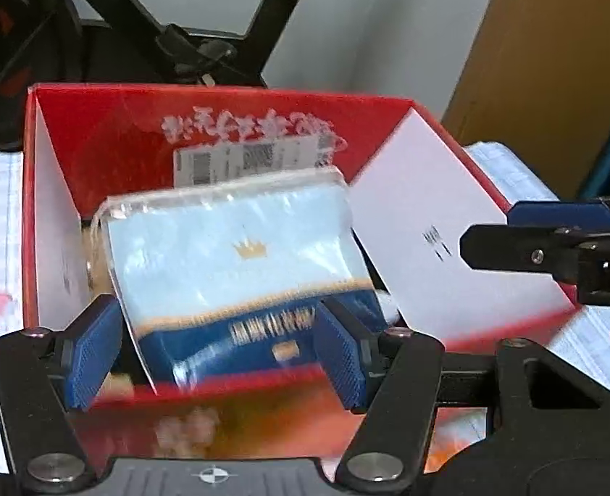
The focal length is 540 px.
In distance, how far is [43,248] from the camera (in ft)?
0.787

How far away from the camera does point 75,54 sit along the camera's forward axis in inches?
36.77

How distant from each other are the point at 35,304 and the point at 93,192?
0.189 metres

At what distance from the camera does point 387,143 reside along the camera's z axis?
17.64 inches

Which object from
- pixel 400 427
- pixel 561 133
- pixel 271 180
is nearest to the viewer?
pixel 400 427

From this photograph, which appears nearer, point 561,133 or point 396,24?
point 561,133

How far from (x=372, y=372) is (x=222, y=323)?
0.660 feet

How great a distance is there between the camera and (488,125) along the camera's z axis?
791mm

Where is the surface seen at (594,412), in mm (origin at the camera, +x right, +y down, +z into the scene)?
(45, 26, 72)

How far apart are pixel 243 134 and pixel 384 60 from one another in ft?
2.917

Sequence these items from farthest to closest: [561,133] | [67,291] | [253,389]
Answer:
[561,133], [67,291], [253,389]

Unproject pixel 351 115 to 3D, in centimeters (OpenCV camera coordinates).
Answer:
(3.8, -10.2, 41.5)

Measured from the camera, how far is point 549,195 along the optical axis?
0.645 m

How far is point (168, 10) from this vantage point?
115.9cm

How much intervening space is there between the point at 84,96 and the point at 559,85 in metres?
0.708

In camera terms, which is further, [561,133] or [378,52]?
[378,52]

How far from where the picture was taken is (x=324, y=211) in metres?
0.361

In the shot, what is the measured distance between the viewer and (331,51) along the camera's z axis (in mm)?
1311

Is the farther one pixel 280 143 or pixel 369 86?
pixel 369 86

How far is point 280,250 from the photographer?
0.334 m

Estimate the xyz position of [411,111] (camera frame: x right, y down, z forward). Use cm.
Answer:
(9.0, -11.0, 43.4)

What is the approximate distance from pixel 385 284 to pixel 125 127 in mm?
224

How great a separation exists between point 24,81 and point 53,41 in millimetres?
114
